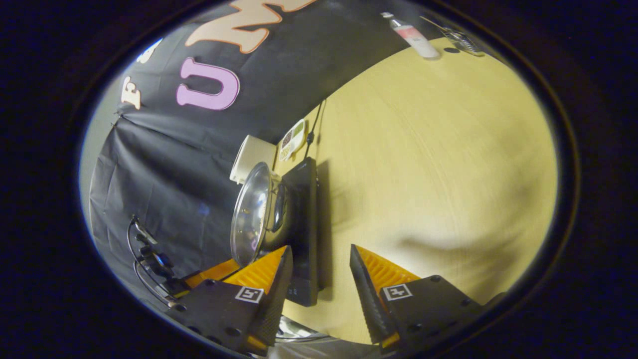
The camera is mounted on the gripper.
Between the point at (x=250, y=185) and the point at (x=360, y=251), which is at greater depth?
the point at (x=250, y=185)
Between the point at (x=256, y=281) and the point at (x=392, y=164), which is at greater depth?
the point at (x=392, y=164)
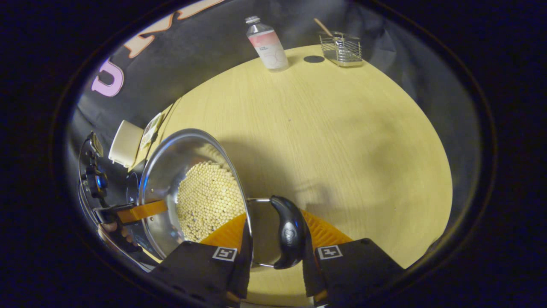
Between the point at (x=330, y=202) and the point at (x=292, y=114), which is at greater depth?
the point at (x=292, y=114)
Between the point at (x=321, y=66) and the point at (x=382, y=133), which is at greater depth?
the point at (x=321, y=66)
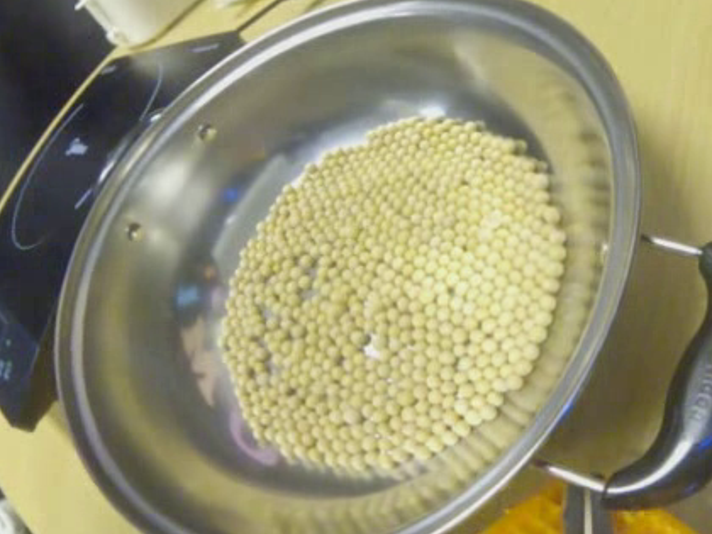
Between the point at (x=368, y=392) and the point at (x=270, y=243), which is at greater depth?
the point at (x=270, y=243)
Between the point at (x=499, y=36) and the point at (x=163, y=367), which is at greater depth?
the point at (x=163, y=367)
